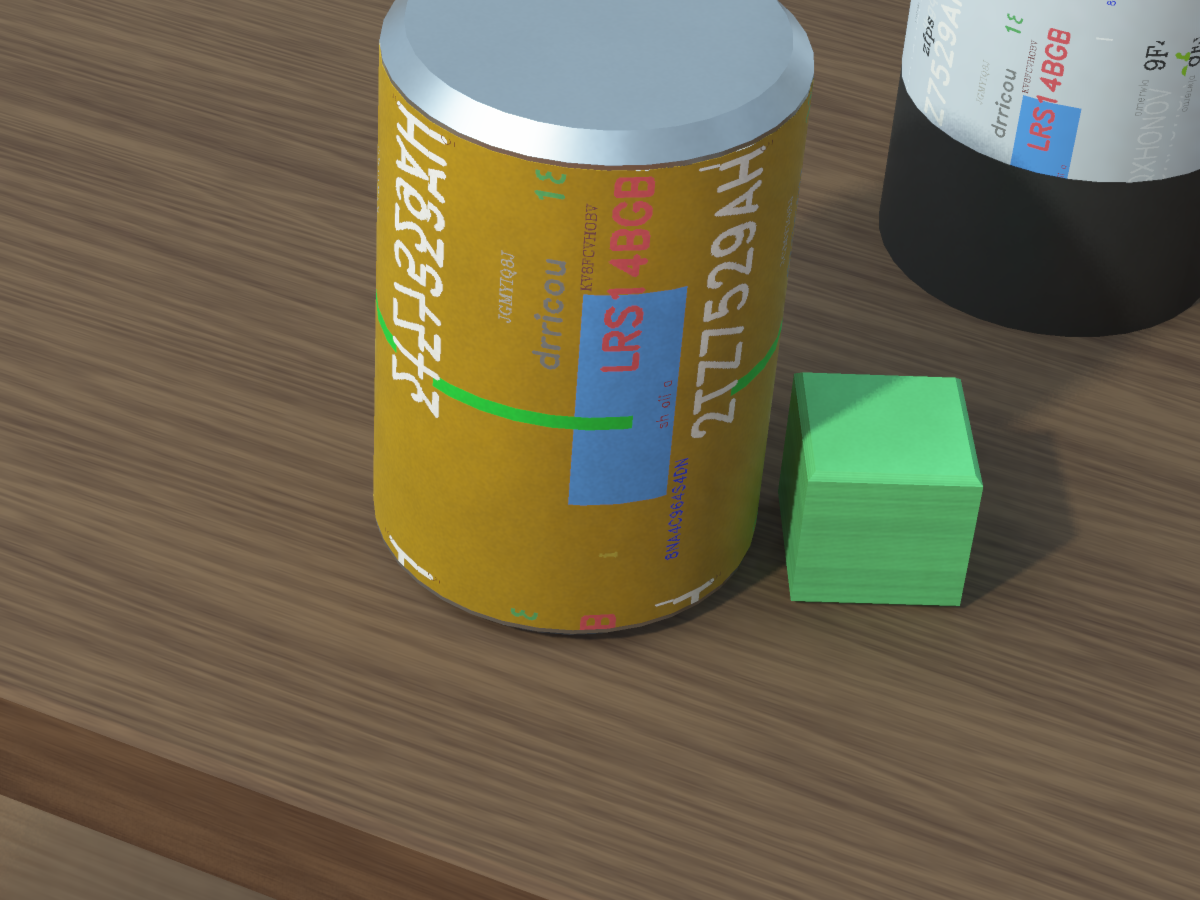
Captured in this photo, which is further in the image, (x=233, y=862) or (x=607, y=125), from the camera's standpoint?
(x=233, y=862)

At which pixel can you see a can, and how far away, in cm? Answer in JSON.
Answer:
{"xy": [581, 297], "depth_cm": 44.9}

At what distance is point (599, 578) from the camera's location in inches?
19.24

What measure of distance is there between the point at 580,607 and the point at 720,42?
106 millimetres

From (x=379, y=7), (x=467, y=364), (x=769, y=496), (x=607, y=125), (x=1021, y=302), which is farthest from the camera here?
(x=379, y=7)

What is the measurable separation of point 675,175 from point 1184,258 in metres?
0.18

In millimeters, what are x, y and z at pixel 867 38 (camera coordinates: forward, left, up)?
(679, -67, 103)

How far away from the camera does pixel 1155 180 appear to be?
1.844ft

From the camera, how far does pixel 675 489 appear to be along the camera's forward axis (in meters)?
0.48

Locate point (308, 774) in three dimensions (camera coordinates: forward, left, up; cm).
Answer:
(47.1, 5.1, -5.6)

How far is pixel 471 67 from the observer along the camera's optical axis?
17.54 inches

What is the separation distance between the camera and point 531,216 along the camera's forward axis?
440 mm

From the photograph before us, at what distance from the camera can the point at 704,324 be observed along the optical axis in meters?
0.46

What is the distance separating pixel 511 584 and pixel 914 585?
0.08 m

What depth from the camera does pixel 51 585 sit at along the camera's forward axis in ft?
1.65

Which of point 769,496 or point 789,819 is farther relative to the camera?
point 769,496

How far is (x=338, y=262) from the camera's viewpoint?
0.59 m

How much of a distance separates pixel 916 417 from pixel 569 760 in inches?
3.69
